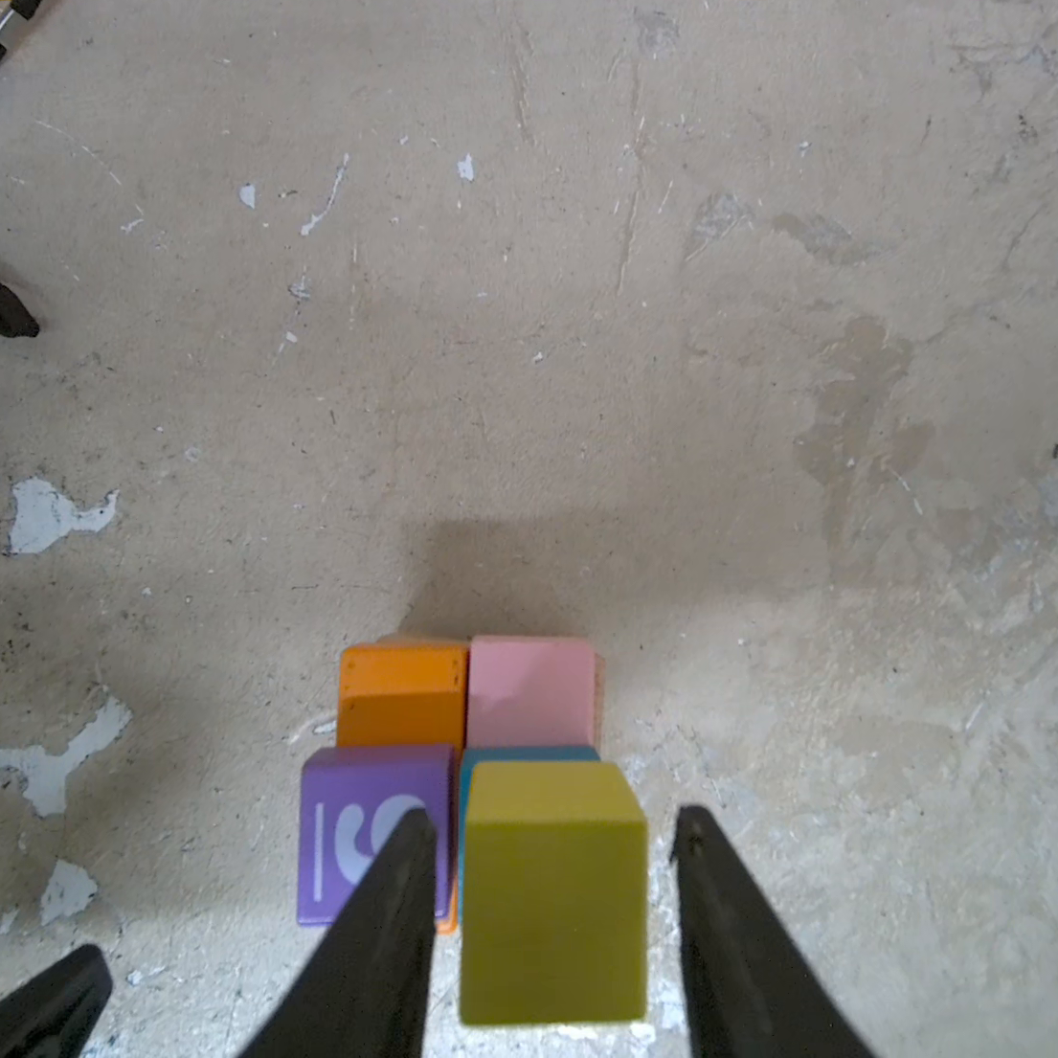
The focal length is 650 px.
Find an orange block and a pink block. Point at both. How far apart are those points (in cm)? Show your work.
Orange block: at (398, 677), depth ≈ 14.9 cm
Pink block: at (532, 681), depth ≈ 15.0 cm
Difference across the image ≈ 3.1 cm
Depth difference = 15.0 - 14.9 = 0.1 cm
Total distance = √(difference across the image² + depth difference²) = √(3.1² + 0.1²) = 3.1 cm
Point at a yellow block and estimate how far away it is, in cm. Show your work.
Location: (551, 952)
Edge pixels: (464, 893), (645, 894)
Size in the image = √((645 - 464)² + (894 - 893)²) = 181 px
Actual size ≈ 2.9 cm
Distance from the camera = focal length · actual size / size in the image = 650 · 2.9 / 181 = 10.4 cm
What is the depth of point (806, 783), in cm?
19.6
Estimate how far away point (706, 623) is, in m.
0.201
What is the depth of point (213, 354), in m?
0.203
